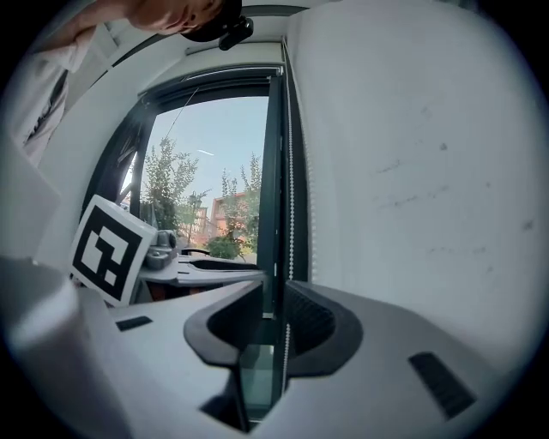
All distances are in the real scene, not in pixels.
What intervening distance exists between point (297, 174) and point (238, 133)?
386 mm

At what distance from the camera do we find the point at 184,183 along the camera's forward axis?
450 millimetres

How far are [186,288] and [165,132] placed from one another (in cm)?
73.7

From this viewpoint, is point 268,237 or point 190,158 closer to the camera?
point 268,237

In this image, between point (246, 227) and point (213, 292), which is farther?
point (246, 227)

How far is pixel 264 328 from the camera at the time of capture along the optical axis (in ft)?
0.67

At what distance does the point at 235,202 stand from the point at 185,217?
21.9 centimetres

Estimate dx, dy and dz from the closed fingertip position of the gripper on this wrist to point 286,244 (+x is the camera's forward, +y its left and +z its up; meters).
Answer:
(0.088, -0.026, 0.011)

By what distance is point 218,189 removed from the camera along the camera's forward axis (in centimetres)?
45.0

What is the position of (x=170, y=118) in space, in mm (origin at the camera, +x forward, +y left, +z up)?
(444, 518, 493)

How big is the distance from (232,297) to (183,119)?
75.0 cm

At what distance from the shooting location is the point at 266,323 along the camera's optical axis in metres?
0.21

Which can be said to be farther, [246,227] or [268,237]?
[246,227]

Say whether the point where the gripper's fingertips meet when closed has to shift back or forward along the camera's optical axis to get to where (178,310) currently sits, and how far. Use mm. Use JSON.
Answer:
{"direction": "back", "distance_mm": 65}

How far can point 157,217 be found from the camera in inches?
18.00

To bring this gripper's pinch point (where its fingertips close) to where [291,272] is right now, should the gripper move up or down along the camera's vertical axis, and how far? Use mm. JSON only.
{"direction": "down", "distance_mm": 28}

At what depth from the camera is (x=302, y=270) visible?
7.20 inches

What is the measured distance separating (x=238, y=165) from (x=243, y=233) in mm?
248

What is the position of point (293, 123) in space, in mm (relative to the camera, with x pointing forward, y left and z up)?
(248, -43, 207)

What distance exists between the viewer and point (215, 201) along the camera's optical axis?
45.1 cm

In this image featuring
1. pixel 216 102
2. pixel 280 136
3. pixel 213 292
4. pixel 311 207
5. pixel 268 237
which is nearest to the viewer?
pixel 213 292

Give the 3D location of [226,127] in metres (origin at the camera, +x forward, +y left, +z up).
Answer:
(0.446, 0.192, 0.367)

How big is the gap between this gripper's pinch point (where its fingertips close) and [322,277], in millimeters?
83

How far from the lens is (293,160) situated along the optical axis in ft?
0.74

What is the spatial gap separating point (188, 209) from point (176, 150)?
0.906ft

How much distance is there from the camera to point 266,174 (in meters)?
0.26

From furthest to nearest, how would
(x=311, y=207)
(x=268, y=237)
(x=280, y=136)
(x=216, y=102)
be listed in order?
(x=216, y=102) → (x=280, y=136) → (x=268, y=237) → (x=311, y=207)
